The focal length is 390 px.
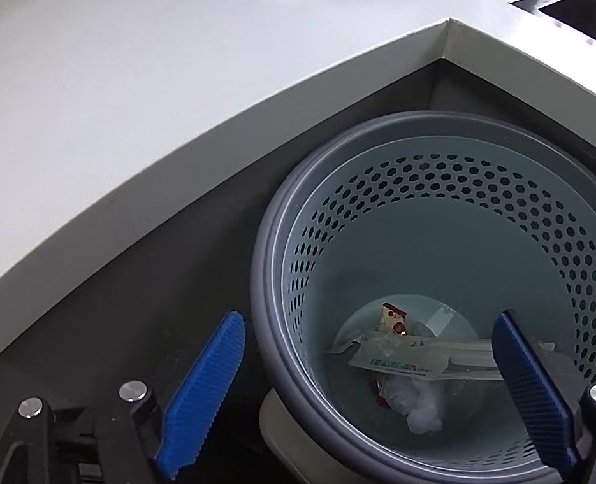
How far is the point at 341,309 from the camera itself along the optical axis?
0.41 metres

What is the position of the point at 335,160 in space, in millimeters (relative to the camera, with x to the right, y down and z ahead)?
(25, -55, 259)

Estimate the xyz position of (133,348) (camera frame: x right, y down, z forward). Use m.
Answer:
(-0.109, 0.070, 0.233)

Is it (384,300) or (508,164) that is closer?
(508,164)

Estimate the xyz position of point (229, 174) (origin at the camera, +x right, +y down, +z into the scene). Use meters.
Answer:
(-0.037, -0.035, 0.202)

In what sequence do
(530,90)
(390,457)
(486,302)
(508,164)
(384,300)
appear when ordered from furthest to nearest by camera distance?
(384,300) → (486,302) → (508,164) → (530,90) → (390,457)

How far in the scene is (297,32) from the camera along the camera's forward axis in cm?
22.7

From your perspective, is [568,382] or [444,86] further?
[444,86]

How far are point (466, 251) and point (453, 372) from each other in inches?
4.94

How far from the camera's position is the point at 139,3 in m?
0.29

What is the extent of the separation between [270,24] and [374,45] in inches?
2.97

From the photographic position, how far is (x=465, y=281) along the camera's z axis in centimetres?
40.5

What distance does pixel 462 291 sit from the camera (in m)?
0.42

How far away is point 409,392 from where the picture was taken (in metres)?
0.34

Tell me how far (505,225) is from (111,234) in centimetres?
31.6

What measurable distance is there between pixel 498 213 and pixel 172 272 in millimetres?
276

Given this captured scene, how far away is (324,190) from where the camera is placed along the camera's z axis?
26.9 centimetres

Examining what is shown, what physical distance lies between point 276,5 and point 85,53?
152mm

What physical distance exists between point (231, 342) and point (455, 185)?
27.1 cm

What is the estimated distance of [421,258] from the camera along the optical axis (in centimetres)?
40.2

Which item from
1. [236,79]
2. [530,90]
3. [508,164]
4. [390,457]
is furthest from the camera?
[508,164]

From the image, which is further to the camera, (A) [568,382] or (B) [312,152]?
(B) [312,152]

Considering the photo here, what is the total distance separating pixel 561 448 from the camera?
58 mm
